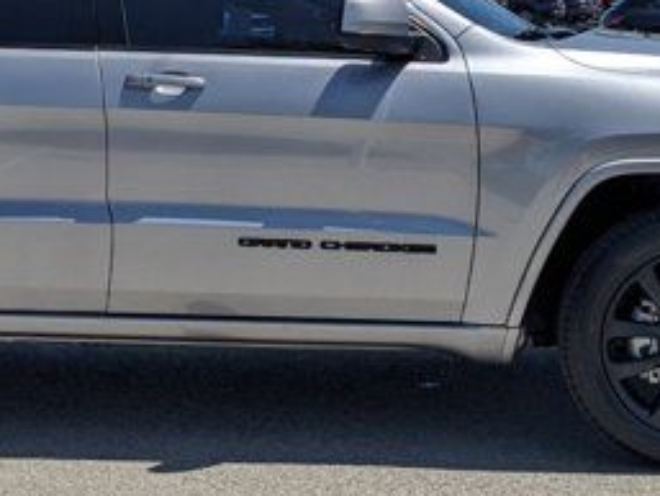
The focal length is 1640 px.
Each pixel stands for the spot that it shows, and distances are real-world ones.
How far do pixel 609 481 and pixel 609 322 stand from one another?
1.62ft

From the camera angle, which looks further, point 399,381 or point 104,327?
point 399,381

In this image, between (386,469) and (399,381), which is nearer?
(386,469)

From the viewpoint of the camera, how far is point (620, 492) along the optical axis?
511cm

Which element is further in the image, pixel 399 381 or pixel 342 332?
pixel 399 381

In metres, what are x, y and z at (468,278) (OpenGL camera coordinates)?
(0.43, -0.09, -5.13)

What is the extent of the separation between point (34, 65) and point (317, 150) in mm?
947

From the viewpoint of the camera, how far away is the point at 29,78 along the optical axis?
5.13 metres

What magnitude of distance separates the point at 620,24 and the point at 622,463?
1469cm

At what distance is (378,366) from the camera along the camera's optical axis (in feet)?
21.9

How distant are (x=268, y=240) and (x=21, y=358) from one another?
2.04 m

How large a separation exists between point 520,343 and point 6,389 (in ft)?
6.95

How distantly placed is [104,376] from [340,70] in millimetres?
1990

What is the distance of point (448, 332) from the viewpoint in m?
5.19

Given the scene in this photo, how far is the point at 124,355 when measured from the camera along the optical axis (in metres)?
6.84

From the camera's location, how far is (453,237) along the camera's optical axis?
201 inches

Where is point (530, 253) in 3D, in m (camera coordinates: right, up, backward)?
(0.62, -0.01, -5.12)

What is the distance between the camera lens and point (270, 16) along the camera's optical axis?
517 centimetres

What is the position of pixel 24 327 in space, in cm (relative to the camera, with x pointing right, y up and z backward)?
(-99, -26, -527)

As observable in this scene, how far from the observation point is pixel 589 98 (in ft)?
16.6

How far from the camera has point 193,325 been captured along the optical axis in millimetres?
5212
